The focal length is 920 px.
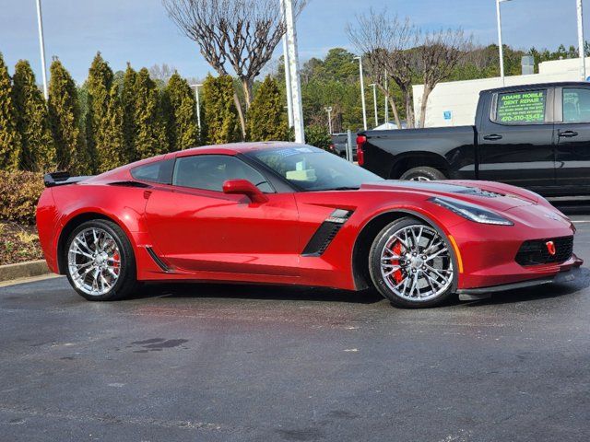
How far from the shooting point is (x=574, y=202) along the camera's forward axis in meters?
15.3

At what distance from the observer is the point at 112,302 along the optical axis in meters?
7.94

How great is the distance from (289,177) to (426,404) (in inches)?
131

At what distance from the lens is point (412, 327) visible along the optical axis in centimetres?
600

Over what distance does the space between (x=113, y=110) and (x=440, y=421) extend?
54.9 feet

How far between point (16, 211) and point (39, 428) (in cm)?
928

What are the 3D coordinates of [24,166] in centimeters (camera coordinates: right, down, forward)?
(-490, -99, 1667)

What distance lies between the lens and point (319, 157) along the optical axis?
793 centimetres

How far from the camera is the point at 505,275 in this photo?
6.39 metres

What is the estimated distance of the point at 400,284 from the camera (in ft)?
21.9

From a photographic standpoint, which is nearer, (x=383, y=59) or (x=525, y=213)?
(x=525, y=213)

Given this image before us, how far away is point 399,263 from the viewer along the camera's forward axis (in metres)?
6.68

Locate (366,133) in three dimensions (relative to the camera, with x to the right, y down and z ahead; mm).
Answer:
(1005, -1239, 12953)

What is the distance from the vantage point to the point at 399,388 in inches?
179

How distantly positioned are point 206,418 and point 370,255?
2.77 metres

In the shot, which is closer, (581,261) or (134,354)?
(134,354)

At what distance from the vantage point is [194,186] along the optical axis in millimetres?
7652

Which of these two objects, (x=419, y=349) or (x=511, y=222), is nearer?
(x=419, y=349)

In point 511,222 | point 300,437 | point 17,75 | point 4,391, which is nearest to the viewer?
point 300,437

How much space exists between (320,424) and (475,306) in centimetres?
282

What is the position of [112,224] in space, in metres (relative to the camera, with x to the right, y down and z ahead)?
(-1.58, 0.03, 7.95)

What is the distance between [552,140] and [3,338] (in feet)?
27.3

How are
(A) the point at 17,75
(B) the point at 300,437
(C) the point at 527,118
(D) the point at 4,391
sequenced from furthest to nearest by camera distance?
(A) the point at 17,75
(C) the point at 527,118
(D) the point at 4,391
(B) the point at 300,437
